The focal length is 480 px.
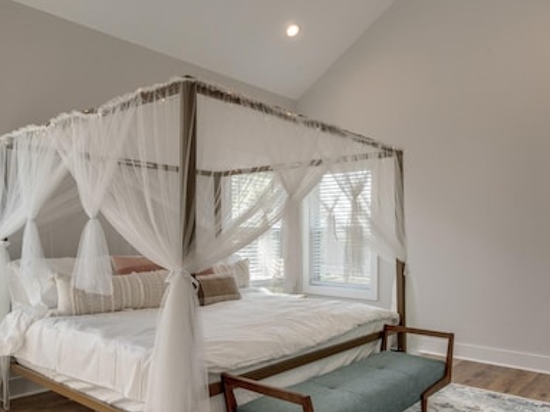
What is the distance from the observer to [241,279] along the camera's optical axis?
4761 millimetres

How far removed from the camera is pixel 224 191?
2.60 metres

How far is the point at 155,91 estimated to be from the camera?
8.08 feet

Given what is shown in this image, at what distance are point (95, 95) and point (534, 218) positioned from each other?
4.19 metres

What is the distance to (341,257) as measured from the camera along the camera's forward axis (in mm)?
4036

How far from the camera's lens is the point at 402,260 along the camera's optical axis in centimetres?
386

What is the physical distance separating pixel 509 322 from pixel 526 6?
3.02m

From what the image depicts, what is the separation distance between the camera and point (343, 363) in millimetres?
3141

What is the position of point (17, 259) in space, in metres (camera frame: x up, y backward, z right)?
(-0.44, -3.97, -2.03)

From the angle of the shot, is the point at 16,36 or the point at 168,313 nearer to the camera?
the point at 168,313

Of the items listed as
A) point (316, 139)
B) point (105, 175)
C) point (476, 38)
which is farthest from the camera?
point (476, 38)

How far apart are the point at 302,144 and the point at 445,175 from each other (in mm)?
2399

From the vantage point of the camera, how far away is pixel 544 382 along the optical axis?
3870 millimetres

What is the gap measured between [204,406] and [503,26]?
4.41 metres

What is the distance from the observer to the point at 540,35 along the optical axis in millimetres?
4342

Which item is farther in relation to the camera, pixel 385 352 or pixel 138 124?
pixel 385 352

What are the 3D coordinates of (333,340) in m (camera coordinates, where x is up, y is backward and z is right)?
(-0.90, -3.09, 0.40)

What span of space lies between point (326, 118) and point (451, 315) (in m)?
2.81

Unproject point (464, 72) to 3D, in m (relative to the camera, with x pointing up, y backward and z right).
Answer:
(1.37, -4.83, 1.96)

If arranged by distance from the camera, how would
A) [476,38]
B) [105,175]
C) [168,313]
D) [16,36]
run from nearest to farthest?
[168,313] → [105,175] → [16,36] → [476,38]

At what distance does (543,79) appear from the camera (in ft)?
14.1

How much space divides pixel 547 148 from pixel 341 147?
213 centimetres

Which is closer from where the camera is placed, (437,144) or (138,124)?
(138,124)
